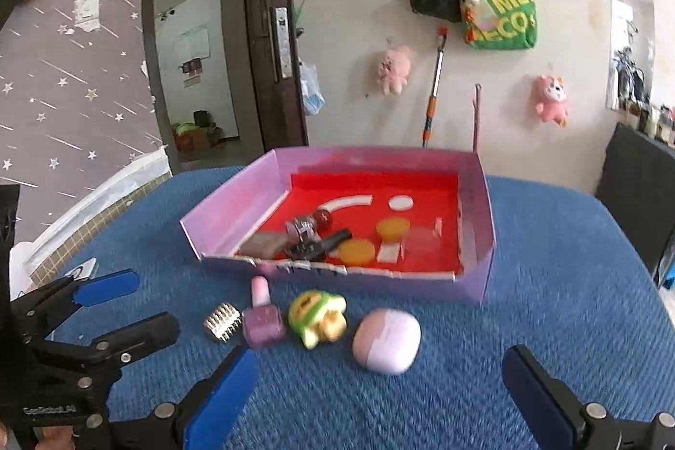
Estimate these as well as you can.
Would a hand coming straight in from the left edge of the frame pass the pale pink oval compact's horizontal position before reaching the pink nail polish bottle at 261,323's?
no
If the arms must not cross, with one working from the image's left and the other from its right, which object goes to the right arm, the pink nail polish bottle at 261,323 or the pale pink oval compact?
the pale pink oval compact
